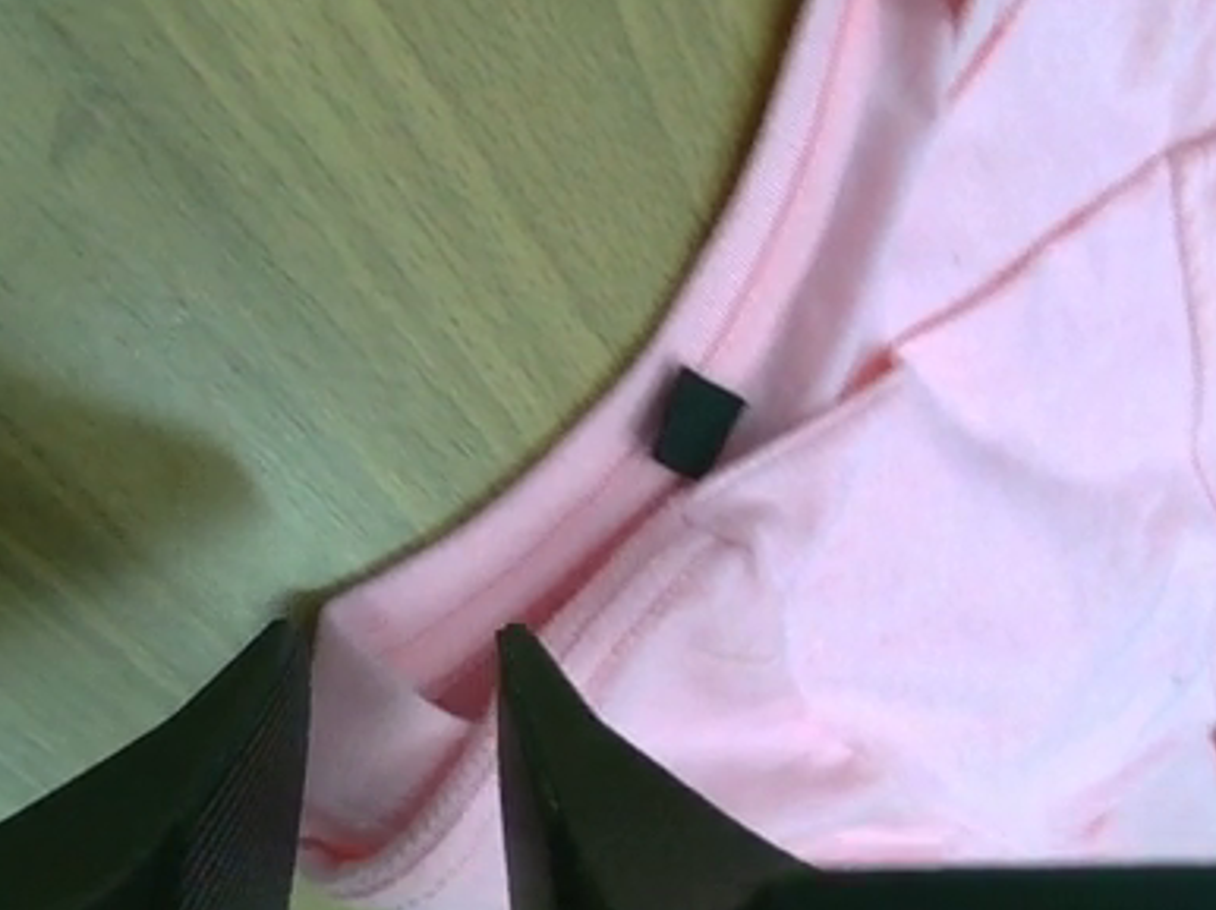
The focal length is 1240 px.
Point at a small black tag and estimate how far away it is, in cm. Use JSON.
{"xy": [700, 414], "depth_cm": 19.7}
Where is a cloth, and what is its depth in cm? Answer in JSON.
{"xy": [1009, 593], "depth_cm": 25.2}
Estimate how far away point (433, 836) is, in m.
0.17
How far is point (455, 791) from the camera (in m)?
0.17
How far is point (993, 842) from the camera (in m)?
0.28
